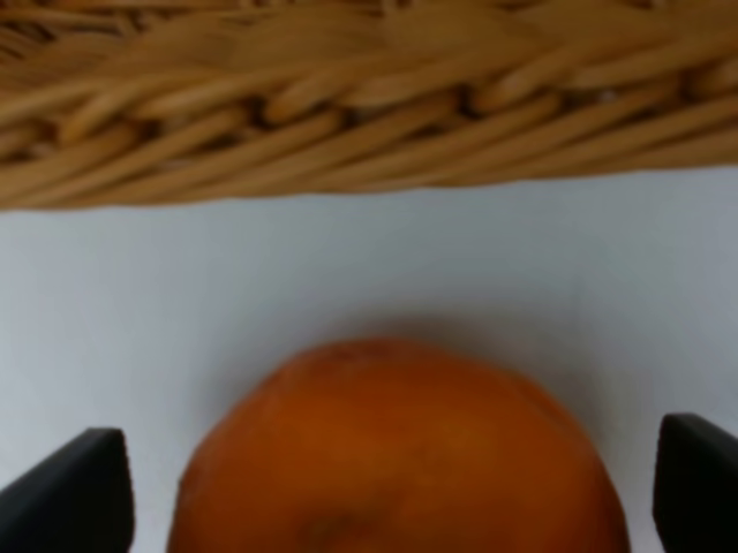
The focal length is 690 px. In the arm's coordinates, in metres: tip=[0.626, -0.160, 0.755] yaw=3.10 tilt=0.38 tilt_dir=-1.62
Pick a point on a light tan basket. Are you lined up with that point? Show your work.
Light tan basket: pixel (136, 103)
Spot straight below the gripper: (394, 459)
Offset right in the image ≈ -0.034 m
Offset up in the image ≈ 0.054 m
Image right, in the arm's axes = (cos(yaw), sin(yaw)) = (cos(3.10), sin(3.10)) = (-0.999, 0.042)
Image up, in the arm's axes = (-sin(yaw), cos(yaw)) = (-0.042, -0.999)
Move = offset right × image right + offset up × image up = -0.034 × (-0.999, 0.042) + 0.054 × (-0.042, -0.999) = (0.032, -0.055) m
Goal = tip + move = (0.626, -0.160) + (0.032, -0.055) = (0.658, -0.215) m
Distance to move = √(0.032² + (-0.055)²) = 0.064 m
Lined up (within 0.02 m)? 0.064 ≥ 0.02, so no
